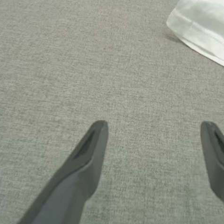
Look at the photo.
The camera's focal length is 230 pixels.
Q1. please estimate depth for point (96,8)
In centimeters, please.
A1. 25.7 cm

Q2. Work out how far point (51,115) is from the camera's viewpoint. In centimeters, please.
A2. 15.9 cm

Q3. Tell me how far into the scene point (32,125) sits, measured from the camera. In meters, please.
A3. 0.153 m

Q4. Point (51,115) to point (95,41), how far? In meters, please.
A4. 0.089 m

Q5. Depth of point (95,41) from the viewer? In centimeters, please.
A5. 21.4 cm

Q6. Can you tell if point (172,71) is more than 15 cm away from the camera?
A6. yep

